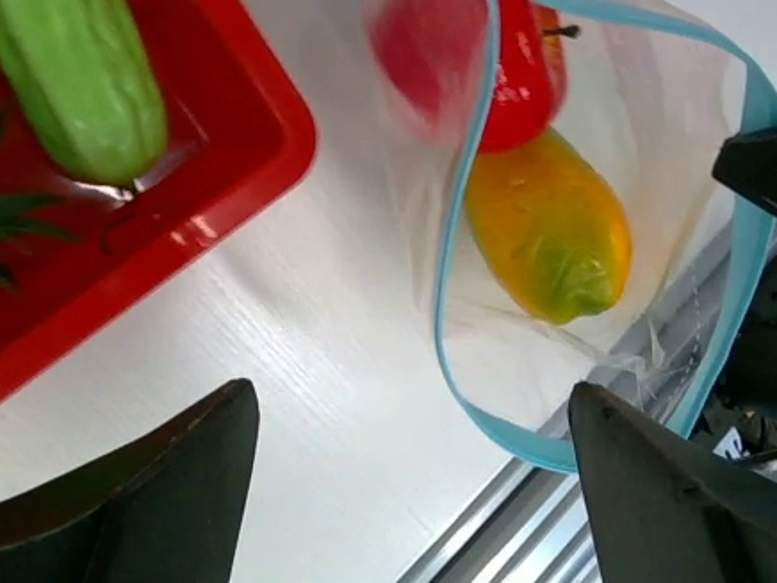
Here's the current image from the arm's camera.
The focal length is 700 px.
The orange-yellow mango remains still. In the picture, must the red tomato at (469, 41) travel down or up to get to it?
Answer: Down
Are the robot's fingers to the left of the cucumber? Write 1 for yes and 0 for no.
Answer: 0
Taking the cucumber as reference, does the red tomato at (469, 41) lie to the right or left of it in the picture?
Answer: Right
Compared with the cucumber, is the orange-yellow mango on the right or the left in the picture?
Answer: Right
relative to the orange-yellow mango, is the cucumber down or up in the photo
Answer: Up
